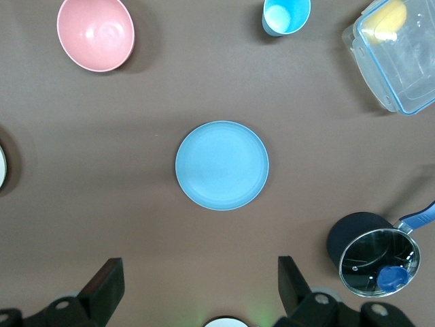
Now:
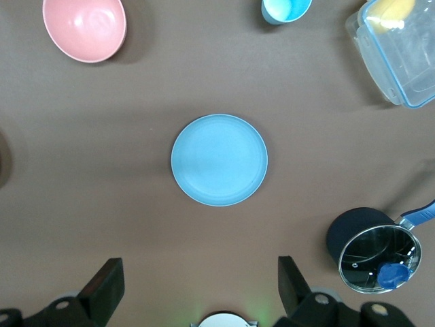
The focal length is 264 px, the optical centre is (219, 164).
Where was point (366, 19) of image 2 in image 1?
[361, 31]
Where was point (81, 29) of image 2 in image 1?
[91, 41]
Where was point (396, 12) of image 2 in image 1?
[389, 25]
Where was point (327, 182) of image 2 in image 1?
[327, 187]
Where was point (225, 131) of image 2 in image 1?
[227, 138]
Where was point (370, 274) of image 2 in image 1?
[371, 278]
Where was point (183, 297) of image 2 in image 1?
[185, 301]
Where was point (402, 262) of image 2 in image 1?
[401, 266]
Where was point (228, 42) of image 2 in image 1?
[231, 53]
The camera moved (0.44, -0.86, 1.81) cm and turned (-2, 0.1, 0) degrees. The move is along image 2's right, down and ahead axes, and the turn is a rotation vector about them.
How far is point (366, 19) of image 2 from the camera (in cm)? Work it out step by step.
Match in image 1: (361, 31)
Lens distortion: small
Without the rotation = (361, 31) rotated by (2, -0.1, 0) degrees = (363, 19)
Parallax in x = 363 - 366 = -3 px, too small to triangulate
Depth: about 41.6 cm
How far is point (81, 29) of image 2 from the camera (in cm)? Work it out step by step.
Match in image 1: (91, 41)
Lens distortion: small
Without the rotation = (91, 41) rotated by (2, -0.1, 0) degrees = (88, 29)
Parallax in x = 88 - 81 = 7 px, too small to triangulate
Depth: about 47.7 cm
